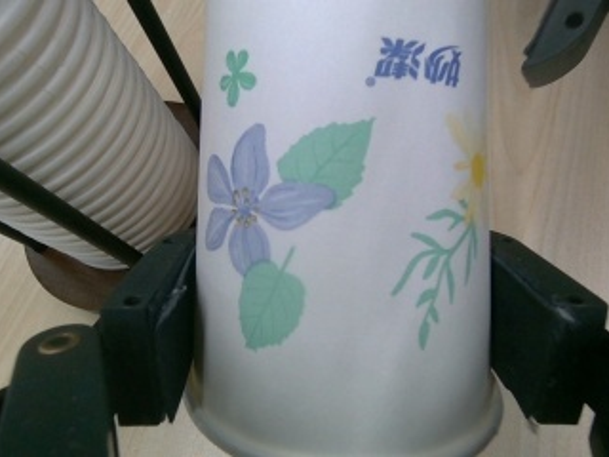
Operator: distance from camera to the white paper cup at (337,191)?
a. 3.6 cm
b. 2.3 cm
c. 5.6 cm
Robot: c
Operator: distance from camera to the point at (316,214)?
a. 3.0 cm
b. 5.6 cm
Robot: b
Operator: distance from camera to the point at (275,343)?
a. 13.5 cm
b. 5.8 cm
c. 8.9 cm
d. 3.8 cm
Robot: b
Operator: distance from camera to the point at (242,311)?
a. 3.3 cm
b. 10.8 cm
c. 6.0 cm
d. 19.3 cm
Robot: c
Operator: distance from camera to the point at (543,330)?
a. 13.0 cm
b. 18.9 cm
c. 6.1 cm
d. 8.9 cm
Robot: c
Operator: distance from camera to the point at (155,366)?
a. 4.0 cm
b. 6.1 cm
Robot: b
